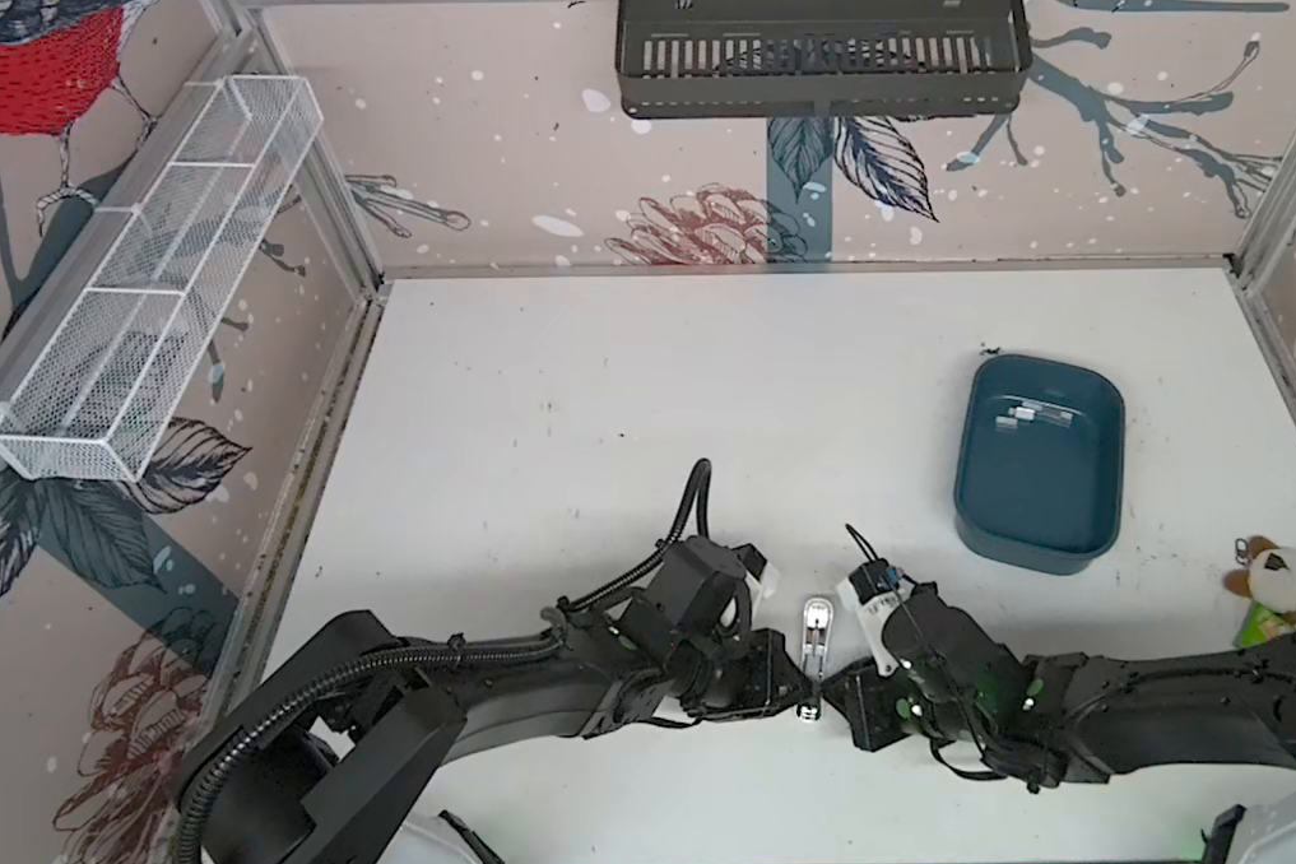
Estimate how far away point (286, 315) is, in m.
1.10
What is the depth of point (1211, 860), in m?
0.69
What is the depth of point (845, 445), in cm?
106.1
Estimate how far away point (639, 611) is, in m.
0.72
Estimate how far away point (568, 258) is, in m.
1.27
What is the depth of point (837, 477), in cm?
102.6
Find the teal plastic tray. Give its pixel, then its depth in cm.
(1040, 442), 106.0 cm
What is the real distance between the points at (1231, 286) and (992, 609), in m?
0.59
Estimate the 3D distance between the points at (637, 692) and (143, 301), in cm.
53.3
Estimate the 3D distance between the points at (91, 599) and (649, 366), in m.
0.58
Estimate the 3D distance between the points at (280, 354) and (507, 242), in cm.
31.3
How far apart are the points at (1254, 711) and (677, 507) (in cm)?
41.3
